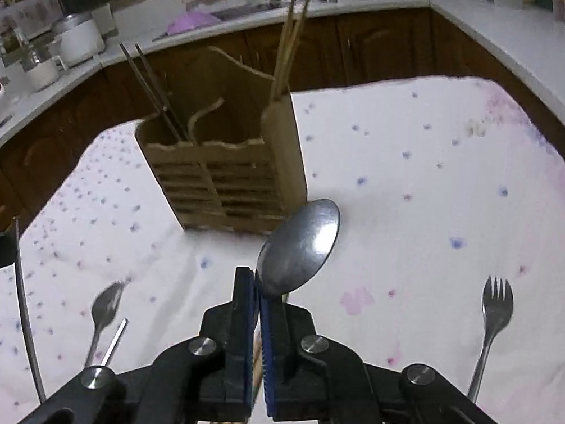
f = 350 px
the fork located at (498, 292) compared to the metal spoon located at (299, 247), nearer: metal spoon
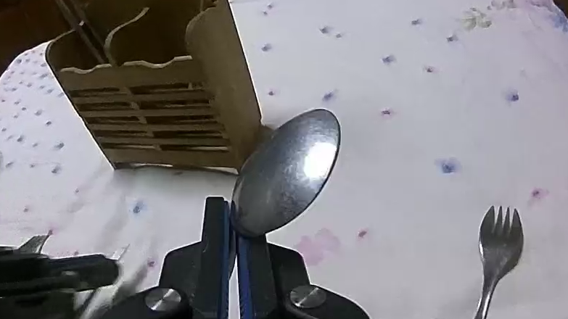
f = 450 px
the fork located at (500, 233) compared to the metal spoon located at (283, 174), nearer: metal spoon
